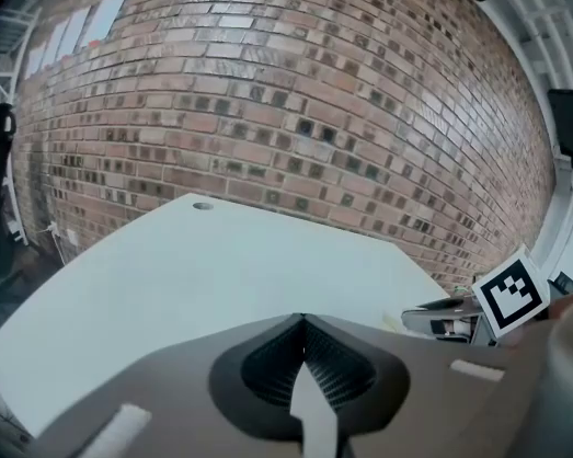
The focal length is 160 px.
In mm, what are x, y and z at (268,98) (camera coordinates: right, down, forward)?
(-58, -388, 418)

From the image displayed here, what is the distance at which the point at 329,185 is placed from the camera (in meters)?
0.528

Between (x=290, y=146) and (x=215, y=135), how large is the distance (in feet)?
0.777

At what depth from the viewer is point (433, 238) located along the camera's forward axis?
62.4 cm

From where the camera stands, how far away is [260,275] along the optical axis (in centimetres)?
25.4

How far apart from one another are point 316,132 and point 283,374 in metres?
0.550

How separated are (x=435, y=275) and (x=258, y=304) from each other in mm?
1059

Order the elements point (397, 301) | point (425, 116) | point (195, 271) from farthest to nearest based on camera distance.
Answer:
point (425, 116) → point (397, 301) → point (195, 271)

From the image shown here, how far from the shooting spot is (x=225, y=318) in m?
0.170

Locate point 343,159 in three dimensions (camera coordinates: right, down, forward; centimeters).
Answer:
(18.2, -22.8, 49.4)

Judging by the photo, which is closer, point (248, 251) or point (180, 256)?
point (180, 256)

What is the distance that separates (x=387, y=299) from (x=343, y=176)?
39.9cm

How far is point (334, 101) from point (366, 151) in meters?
0.191

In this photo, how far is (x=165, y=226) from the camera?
0.988ft

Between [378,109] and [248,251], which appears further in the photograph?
[378,109]

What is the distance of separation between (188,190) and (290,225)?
0.368 metres

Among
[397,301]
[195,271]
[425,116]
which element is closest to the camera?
[195,271]

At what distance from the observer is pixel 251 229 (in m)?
0.391

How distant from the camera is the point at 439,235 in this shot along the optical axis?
24.32 inches

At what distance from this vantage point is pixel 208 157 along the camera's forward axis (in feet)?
1.579

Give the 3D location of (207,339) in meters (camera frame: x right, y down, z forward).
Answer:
(-0.041, 0.055, 0.070)

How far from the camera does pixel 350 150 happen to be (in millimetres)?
482

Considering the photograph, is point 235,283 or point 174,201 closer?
point 235,283
